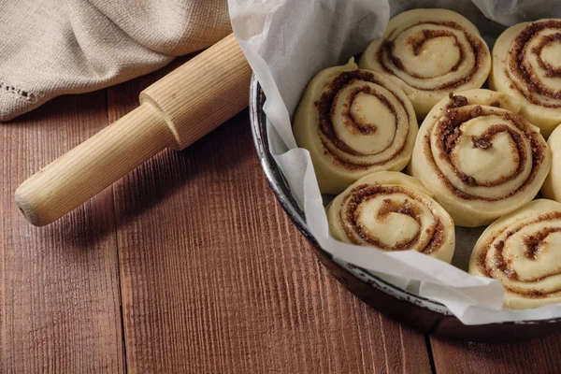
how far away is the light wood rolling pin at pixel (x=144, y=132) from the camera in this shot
~633 millimetres
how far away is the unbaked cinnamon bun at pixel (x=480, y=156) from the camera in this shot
~594 millimetres
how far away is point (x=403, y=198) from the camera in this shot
~586 millimetres
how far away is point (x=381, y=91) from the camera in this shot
~615 millimetres
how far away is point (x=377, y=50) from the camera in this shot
~635 millimetres
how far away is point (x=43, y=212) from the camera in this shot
~617 millimetres
